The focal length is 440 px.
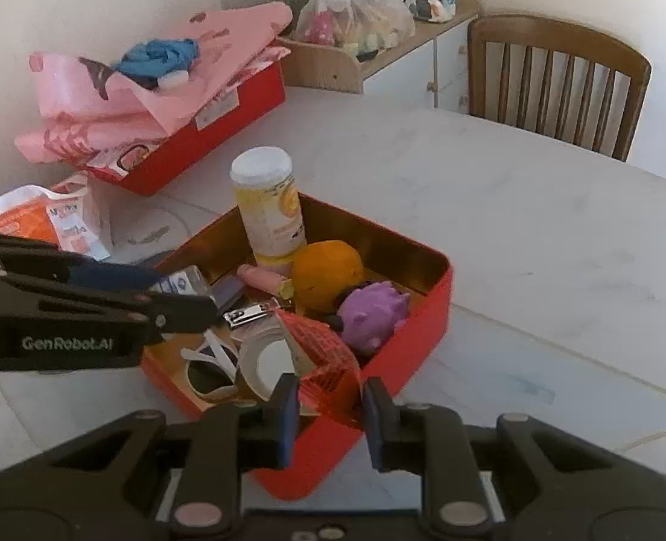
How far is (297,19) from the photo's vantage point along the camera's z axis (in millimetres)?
696

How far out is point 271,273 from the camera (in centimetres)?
34.7

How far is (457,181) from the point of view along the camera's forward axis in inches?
17.99

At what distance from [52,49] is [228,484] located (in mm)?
712

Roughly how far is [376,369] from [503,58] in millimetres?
1001

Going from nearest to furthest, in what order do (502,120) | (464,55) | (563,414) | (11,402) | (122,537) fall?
1. (122,537)
2. (563,414)
3. (11,402)
4. (464,55)
5. (502,120)

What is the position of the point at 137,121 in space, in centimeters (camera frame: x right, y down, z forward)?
(-19.1, -14.7, 39.5)

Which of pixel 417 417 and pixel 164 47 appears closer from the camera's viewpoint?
pixel 417 417

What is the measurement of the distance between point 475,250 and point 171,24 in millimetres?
650

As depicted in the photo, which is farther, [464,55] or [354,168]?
[464,55]

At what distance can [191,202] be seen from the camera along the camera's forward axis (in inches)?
19.29

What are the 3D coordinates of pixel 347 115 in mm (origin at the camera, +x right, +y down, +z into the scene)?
(20, -213, 594)

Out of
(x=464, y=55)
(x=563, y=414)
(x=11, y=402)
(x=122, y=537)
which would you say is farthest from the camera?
(x=464, y=55)

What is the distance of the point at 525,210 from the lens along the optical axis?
0.411 meters

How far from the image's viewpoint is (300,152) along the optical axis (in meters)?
0.538

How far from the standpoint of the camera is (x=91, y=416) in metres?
0.303

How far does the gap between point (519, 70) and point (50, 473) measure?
116.9 cm

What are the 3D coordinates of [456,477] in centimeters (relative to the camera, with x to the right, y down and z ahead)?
(2.0, 3.4, 6.6)

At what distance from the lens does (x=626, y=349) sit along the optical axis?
0.288m

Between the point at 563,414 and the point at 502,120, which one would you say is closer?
the point at 563,414

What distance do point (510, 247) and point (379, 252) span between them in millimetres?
130

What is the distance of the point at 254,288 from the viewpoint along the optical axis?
1.203 ft

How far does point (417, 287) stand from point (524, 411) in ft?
0.402
